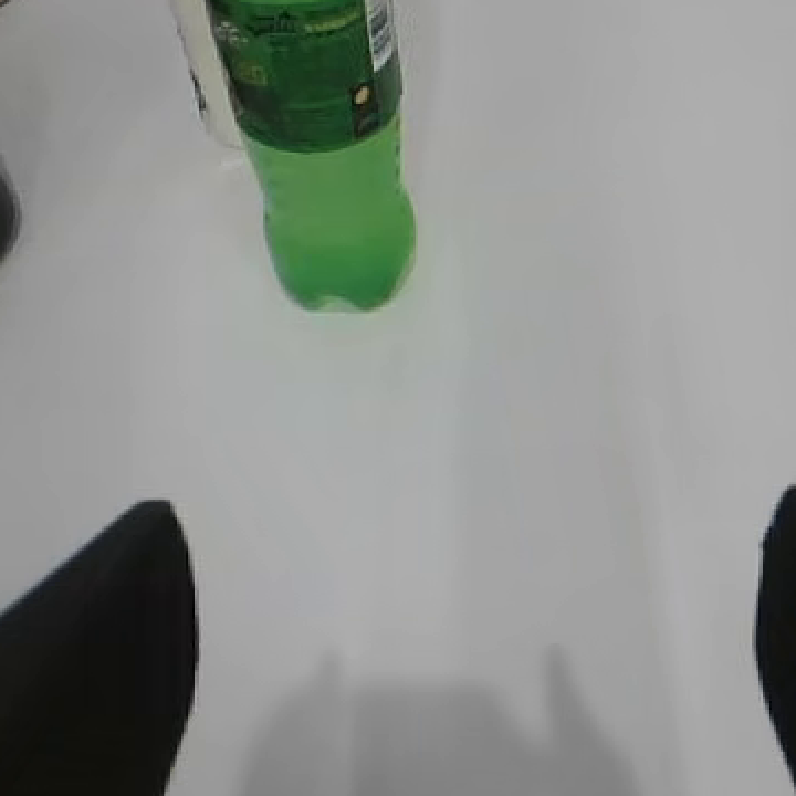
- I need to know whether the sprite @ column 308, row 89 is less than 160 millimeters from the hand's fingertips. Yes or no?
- no
